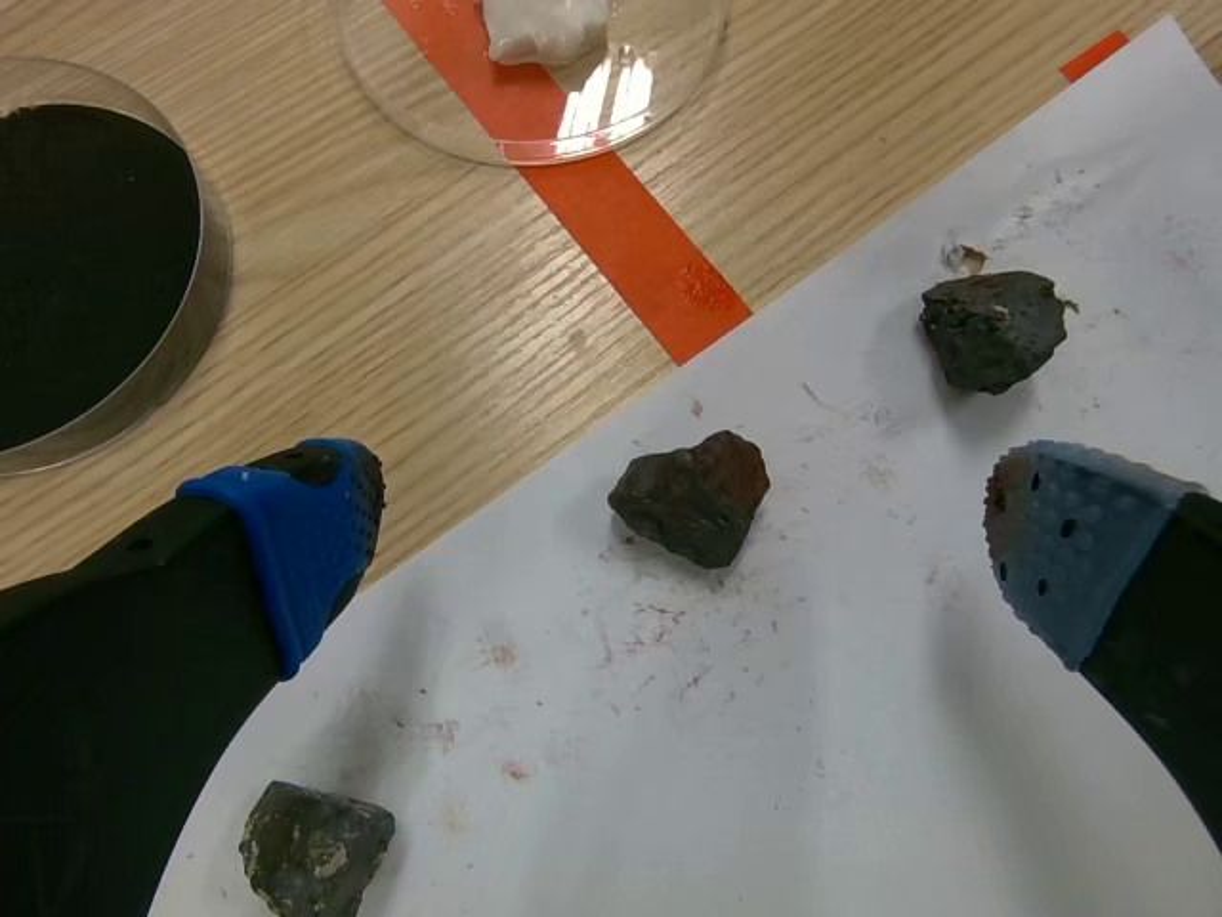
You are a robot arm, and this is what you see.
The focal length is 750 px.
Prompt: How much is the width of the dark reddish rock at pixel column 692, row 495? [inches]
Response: Approximately 0.9in

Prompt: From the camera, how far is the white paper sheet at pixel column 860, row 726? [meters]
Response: Approximately 0.139m

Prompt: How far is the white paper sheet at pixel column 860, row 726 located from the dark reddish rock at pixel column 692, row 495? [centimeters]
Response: Approximately 5.4cm

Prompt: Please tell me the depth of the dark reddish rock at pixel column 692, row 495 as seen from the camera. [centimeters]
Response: Approximately 13.2cm

